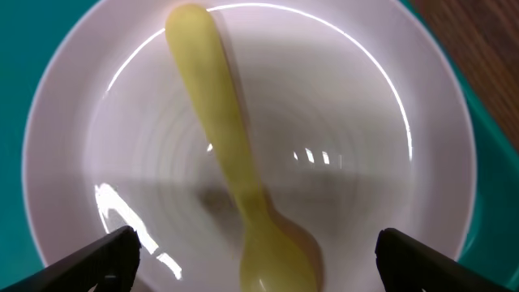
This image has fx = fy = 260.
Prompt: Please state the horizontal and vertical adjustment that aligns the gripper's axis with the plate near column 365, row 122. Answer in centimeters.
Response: right 5.1, up 3.0

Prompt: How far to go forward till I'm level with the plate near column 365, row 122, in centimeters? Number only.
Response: 4.6

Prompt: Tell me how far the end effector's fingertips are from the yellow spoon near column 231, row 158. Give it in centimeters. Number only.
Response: 4.5

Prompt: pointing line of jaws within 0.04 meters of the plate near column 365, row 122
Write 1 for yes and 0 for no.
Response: 0

